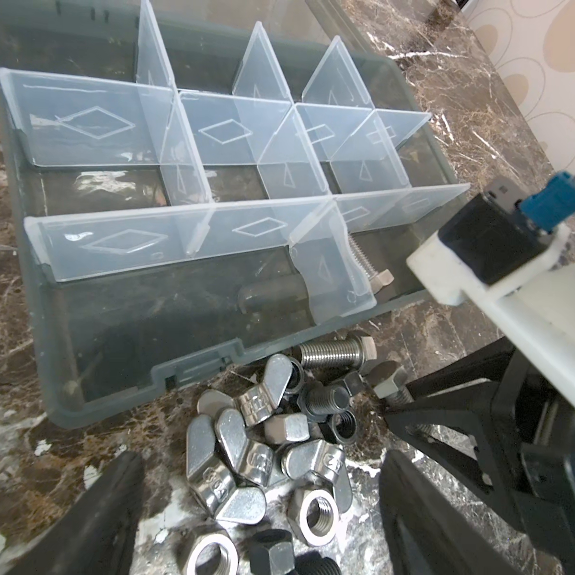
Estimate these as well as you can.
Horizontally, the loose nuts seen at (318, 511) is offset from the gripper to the right.
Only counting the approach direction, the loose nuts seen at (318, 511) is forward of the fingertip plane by 1.8 inches.
